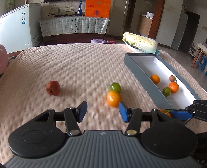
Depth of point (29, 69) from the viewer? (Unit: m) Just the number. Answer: 0.260
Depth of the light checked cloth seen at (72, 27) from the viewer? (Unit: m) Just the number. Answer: 1.373
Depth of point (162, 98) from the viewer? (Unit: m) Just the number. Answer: 0.193
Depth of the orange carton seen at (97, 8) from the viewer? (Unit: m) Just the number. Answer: 1.242
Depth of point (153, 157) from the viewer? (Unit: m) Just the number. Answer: 0.036
